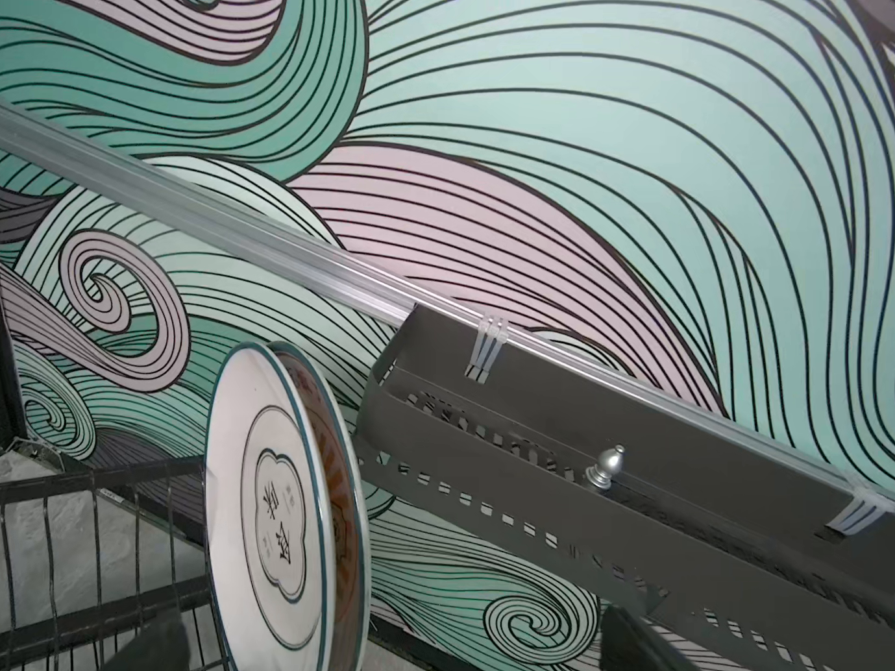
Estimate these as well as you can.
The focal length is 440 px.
Question: left or right: which way should the teal-rimmed plate at x=284, y=538 move to be centred horizontally in the shot?
Answer: right

Question: How should the gripper move laterally to back off from the orange-edged plate at x=346, y=512: to the right or to the left?
Answer: right

